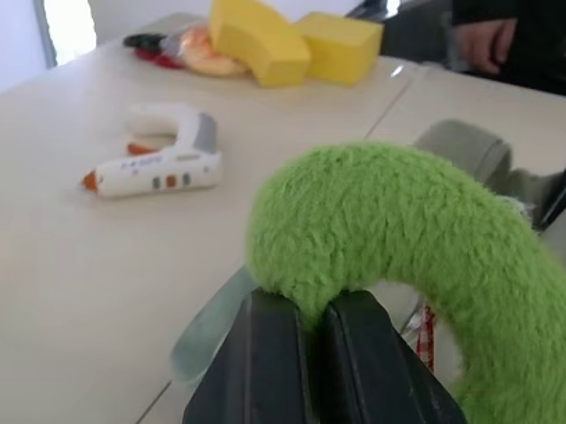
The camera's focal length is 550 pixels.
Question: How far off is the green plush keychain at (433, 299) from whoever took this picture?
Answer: roughly 0.093 meters

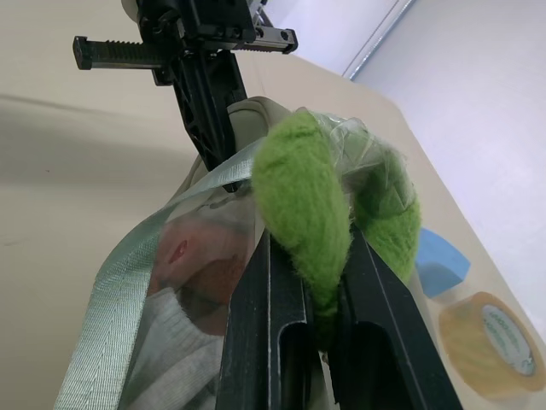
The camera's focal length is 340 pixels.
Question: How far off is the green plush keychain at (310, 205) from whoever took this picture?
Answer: roughly 0.063 meters

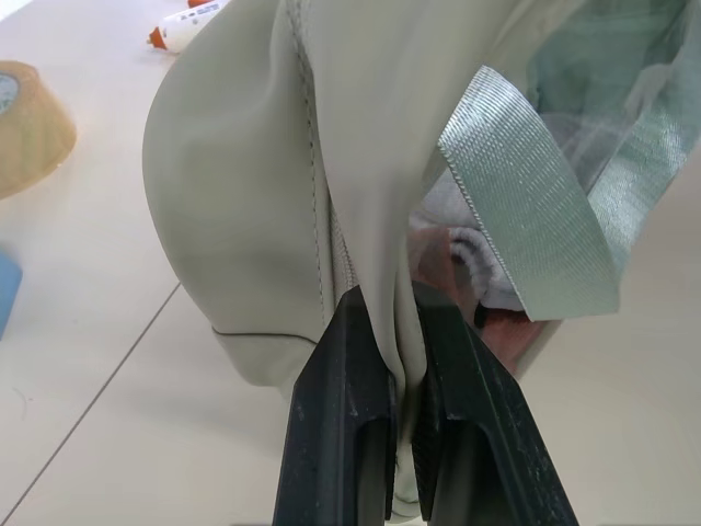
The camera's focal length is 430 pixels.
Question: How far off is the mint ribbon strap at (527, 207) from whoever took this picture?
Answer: roughly 0.084 meters

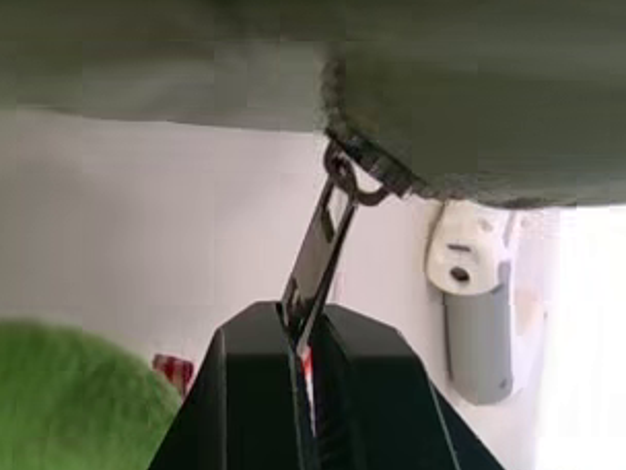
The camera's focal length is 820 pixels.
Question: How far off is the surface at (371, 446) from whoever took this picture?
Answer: roughly 0.068 meters

